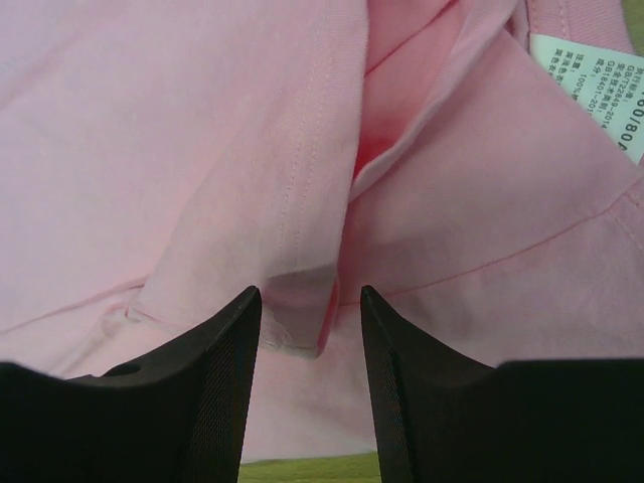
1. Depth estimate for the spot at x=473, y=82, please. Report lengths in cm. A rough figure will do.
I'd estimate 13 cm.
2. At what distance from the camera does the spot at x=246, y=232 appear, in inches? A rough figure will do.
That's 7 in.
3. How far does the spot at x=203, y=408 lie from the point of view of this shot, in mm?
Approximately 82 mm.
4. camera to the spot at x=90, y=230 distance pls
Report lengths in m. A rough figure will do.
That's 0.22 m.
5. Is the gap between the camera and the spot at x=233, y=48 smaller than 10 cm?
Nope.
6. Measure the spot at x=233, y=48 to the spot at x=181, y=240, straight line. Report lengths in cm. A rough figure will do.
About 9 cm apart.
